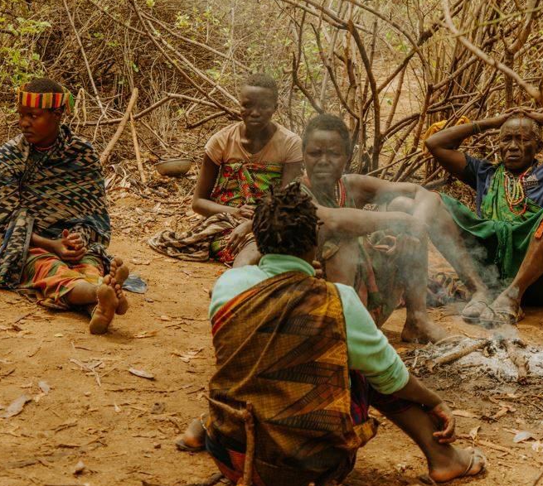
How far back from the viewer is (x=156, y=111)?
891 centimetres

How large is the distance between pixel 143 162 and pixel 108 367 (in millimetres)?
4820

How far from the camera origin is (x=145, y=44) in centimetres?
936

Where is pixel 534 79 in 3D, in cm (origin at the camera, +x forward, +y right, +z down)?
(584, 214, -133)

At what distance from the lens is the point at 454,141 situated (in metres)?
5.23

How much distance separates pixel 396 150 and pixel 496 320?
226cm

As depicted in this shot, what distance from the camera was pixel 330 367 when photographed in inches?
91.7

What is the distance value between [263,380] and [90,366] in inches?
63.3

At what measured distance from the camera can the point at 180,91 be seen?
31.1 ft

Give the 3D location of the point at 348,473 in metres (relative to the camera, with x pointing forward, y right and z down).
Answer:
(2.67, 0.29, 0.86)

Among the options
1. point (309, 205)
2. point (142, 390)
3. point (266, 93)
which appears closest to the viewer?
point (309, 205)

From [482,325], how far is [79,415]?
2.60 m

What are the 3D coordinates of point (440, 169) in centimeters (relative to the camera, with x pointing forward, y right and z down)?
(655, 154, -67)

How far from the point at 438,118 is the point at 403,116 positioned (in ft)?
7.80

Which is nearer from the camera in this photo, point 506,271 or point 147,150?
point 506,271

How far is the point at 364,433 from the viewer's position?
2.48 m

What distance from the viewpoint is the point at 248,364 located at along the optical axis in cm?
237

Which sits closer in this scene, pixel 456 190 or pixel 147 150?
pixel 456 190

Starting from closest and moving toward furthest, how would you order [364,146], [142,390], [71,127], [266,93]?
1. [142,390]
2. [266,93]
3. [364,146]
4. [71,127]

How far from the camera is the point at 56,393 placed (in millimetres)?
3355

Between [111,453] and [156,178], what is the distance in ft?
17.3

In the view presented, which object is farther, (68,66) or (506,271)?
(68,66)

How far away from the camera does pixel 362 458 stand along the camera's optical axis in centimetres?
295
